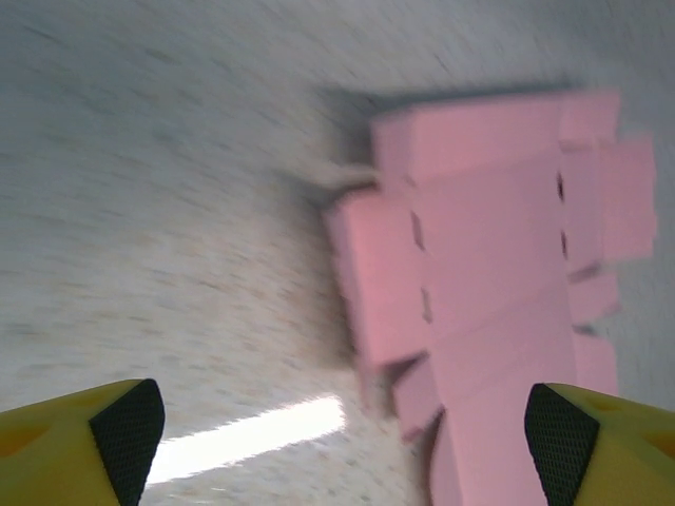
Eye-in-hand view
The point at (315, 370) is 0.0 cm above the table.
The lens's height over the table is 18.4 cm.
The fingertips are 10.6 cm off the table.
